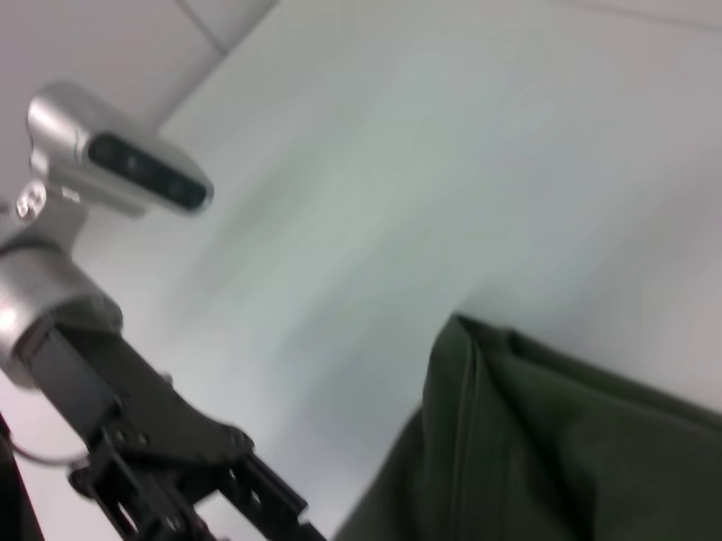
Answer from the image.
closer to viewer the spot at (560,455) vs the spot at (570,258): The spot at (560,455).
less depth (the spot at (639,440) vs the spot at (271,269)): The spot at (639,440).
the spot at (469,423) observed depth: 396 mm.
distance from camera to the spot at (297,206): 613 mm.
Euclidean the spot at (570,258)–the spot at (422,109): 227 mm.
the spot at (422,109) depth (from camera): 591 mm.
